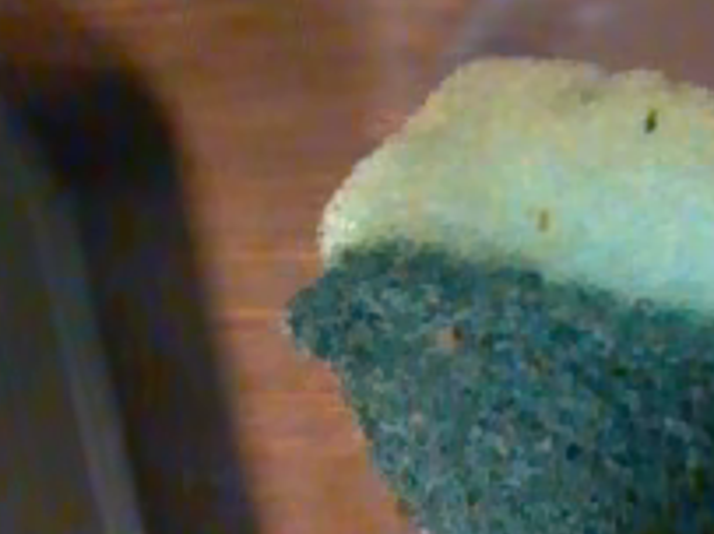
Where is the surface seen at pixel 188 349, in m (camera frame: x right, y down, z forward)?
(-0.031, 0.016, 0.235)

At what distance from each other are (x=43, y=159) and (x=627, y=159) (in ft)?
0.607

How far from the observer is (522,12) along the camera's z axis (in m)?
0.177

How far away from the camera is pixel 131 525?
257 mm

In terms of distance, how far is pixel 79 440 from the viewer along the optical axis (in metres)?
0.255

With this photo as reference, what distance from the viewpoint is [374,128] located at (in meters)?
0.202

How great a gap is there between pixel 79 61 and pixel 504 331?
174 millimetres

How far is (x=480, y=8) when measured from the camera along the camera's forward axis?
0.185 m

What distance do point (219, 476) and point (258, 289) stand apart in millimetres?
42

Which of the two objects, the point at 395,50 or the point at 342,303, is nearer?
the point at 342,303

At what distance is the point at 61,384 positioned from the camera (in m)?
0.253

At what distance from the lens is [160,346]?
0.781 feet

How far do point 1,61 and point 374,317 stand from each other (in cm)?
18.1

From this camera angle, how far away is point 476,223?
70 mm

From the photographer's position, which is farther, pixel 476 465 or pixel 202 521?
pixel 202 521

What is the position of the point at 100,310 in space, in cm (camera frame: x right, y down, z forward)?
(-4.8, 0.8, 24.2)

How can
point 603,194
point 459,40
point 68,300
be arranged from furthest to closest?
point 68,300
point 459,40
point 603,194

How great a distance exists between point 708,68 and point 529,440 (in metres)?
0.118

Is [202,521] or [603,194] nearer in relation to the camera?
[603,194]

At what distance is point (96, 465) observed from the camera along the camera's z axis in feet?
0.839

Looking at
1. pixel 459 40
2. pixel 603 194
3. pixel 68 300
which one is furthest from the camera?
pixel 68 300

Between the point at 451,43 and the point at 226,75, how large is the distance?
0.144ft

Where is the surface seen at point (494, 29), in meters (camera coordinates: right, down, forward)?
(0.022, -0.038, 0.181)
